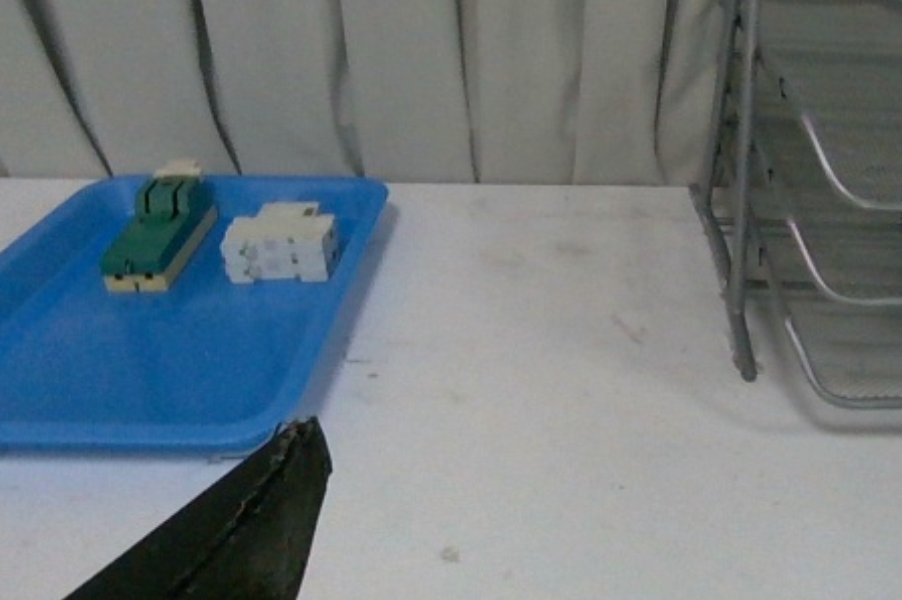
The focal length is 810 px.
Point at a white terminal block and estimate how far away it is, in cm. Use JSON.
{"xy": [280, 248], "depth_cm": 61.1}
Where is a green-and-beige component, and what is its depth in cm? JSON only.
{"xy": [156, 226], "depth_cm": 64.2}
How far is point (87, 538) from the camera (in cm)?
41.1
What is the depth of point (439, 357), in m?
0.545
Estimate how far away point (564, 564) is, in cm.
39.9
